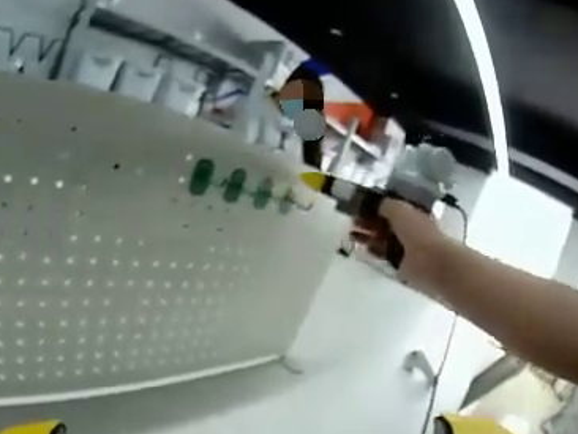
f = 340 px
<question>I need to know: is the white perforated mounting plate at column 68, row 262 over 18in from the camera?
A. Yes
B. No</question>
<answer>B.</answer>
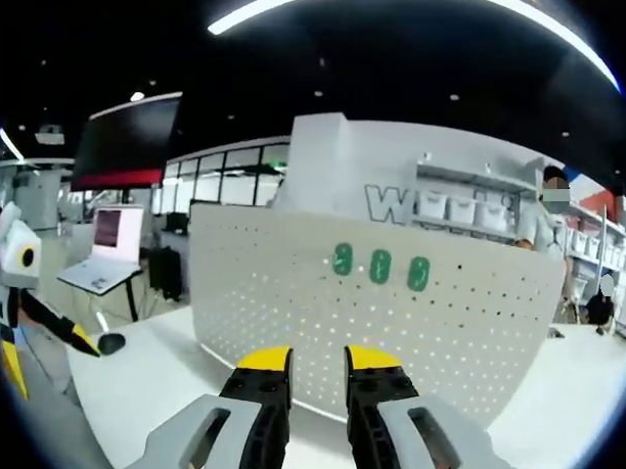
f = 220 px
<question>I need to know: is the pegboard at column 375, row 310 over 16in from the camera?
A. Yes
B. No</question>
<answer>B.</answer>
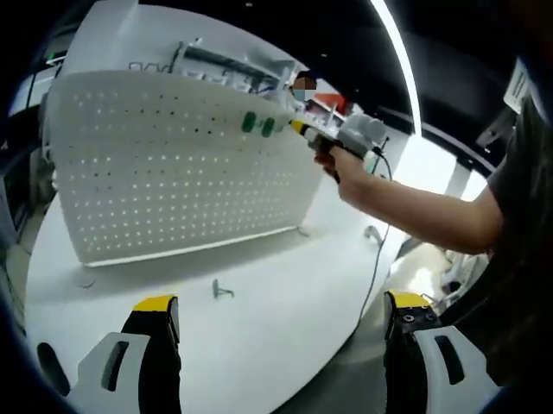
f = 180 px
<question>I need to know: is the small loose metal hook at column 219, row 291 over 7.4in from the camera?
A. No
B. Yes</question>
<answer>B.</answer>
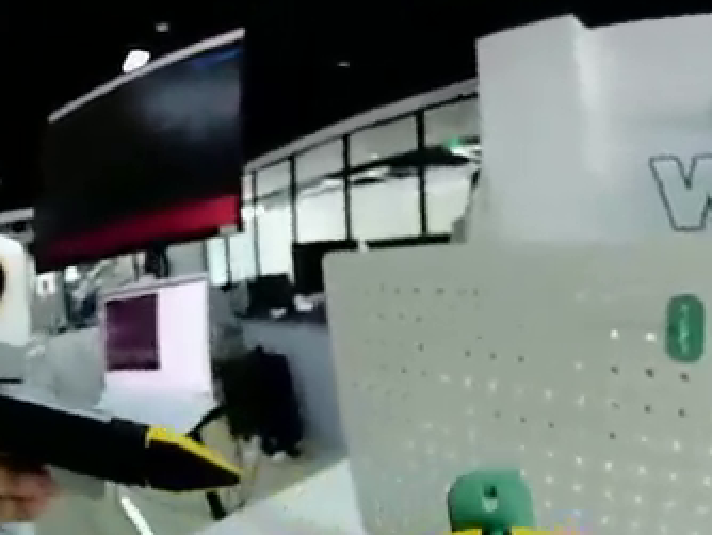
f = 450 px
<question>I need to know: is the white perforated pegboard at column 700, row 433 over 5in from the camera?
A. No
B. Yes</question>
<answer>B.</answer>
